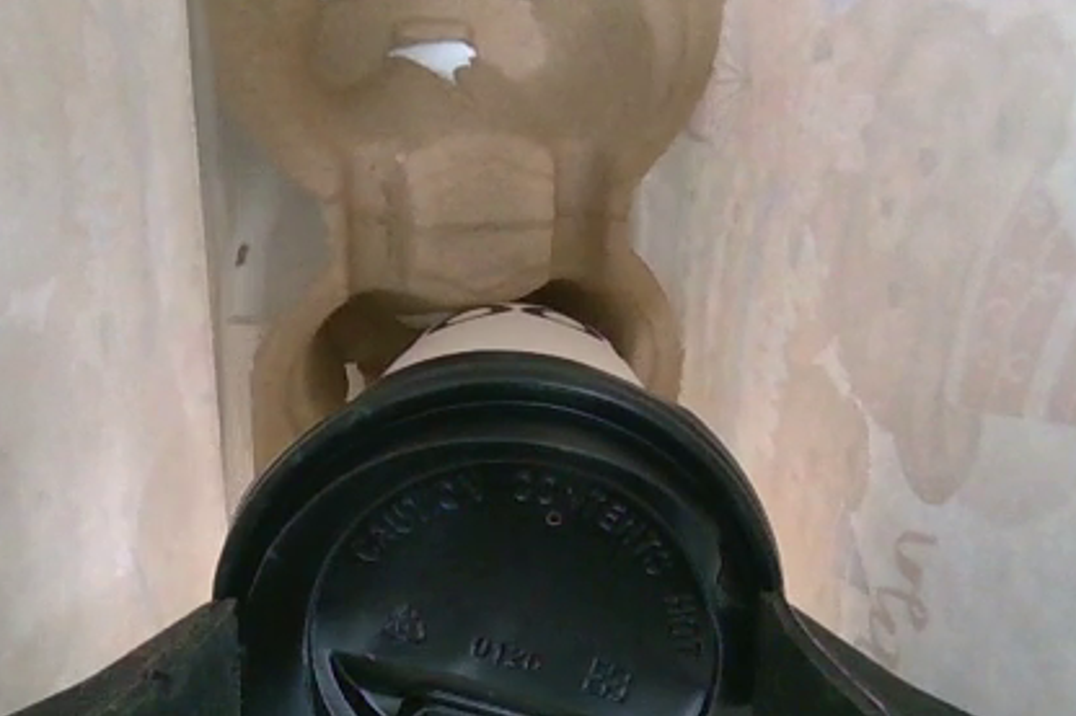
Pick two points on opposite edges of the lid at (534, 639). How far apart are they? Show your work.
True span ~ 7.3 cm
Edge pixels: (218, 585), (748, 676)
Apparent span = sqrt((748 - 218)**2 + (676 - 585)**2) = 538 px
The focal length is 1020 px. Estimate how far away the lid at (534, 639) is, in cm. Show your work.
Depth = focal length * true span / apparent span = 1020 * 7.3 / 538 = 13.8 cm
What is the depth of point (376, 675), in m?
0.139
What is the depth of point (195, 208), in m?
0.219
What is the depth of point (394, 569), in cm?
13.4
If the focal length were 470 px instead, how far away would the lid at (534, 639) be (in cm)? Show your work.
Depth = focal length * true span / apparent span = 470 * 7.3 / 538 = 6.4 cm
